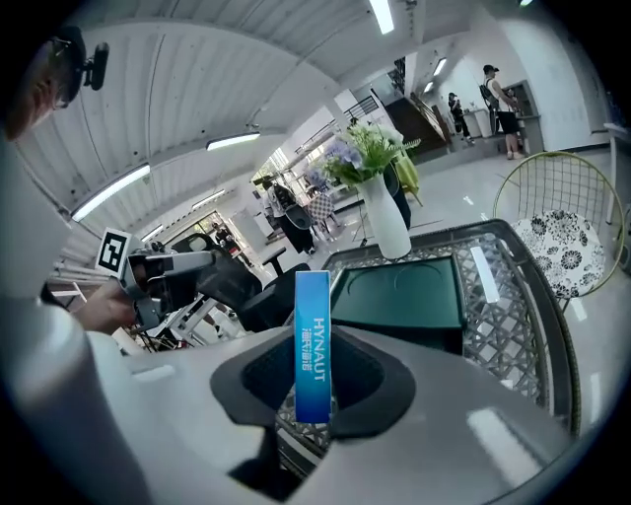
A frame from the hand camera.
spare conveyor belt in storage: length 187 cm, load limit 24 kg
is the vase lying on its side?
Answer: No, it's upright.
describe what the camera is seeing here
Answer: A gripper's wide-angle view of a small upright box in front of a table with a tray and a vase of flowers, in a large room with people in the background.
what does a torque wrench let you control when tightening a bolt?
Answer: The torque applied to it
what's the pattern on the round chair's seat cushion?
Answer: Black flowers on white
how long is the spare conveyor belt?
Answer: The spare conveyor belt is 187 cm long.
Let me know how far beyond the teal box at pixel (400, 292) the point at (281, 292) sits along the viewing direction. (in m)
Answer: The point at (281, 292) sits 0.784 m further back.
